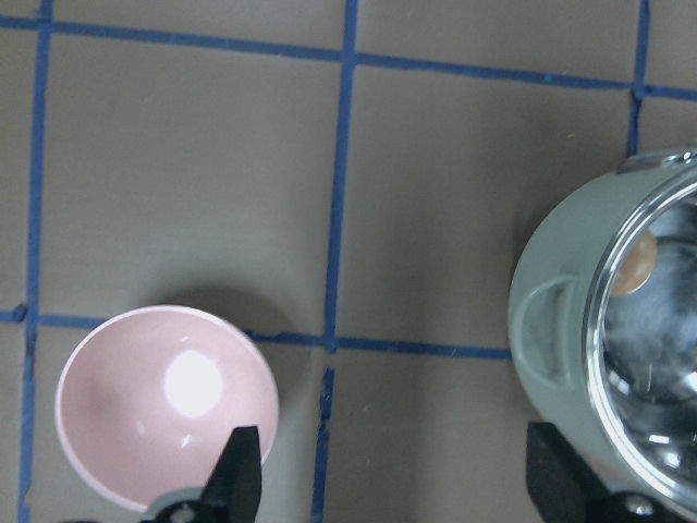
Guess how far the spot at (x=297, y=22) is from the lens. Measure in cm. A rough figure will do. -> ~41cm
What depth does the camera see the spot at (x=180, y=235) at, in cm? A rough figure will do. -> ~41cm
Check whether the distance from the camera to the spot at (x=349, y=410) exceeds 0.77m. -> no
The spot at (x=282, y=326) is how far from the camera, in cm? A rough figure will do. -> ~42cm
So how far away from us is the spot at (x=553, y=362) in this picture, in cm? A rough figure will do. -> ~34cm
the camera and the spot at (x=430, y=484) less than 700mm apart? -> yes
